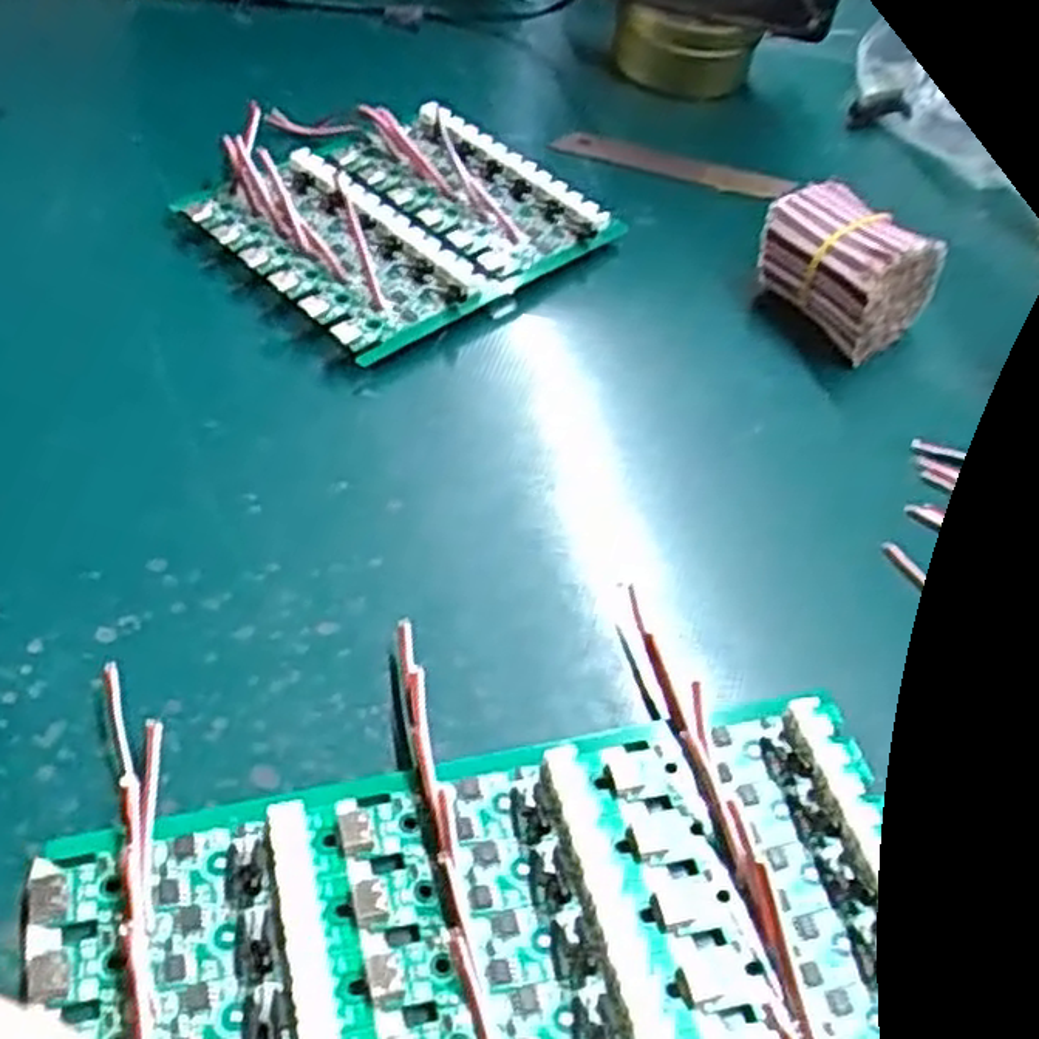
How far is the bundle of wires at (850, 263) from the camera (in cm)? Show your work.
Edges: (767, 207), (929, 302)
Actual span: about 6.3 cm
Apparent span = sqrt((929 - 767)^2 + (302 - 207)^2) = 188 px
Focal length: about 1080 px
Depth = focal length * actual span / apparent span = 1080 * 6.3 / 188 = 36.2 cm
